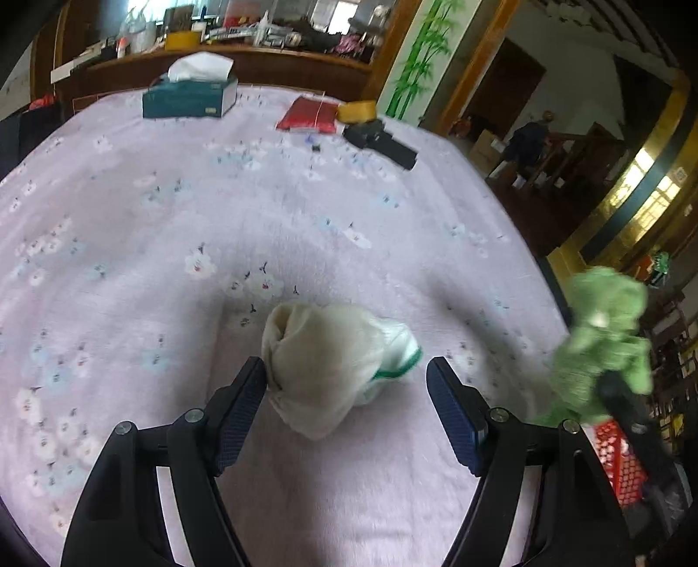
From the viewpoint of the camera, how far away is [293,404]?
115 mm

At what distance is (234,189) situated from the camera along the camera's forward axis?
0.745 ft

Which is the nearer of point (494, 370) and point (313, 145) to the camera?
point (494, 370)

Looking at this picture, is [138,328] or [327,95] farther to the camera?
[327,95]

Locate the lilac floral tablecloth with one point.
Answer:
(217, 209)

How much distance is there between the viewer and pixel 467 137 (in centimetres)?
353.6

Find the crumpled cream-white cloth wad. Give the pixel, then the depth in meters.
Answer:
(325, 363), 0.107 meters

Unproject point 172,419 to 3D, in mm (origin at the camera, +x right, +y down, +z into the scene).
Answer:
(-96, 71, 111)

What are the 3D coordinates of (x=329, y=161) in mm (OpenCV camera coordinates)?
(-22, -158, 303)

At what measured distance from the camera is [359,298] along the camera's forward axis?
0.195m

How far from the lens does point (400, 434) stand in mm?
145

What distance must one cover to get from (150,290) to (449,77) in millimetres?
959

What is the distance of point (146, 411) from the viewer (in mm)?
107

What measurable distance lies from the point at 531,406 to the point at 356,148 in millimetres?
378

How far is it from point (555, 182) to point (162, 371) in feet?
11.455

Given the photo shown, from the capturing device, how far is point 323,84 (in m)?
0.571

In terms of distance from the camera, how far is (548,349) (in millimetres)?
227

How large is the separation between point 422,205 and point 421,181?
0.067 m

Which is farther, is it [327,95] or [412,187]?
[327,95]
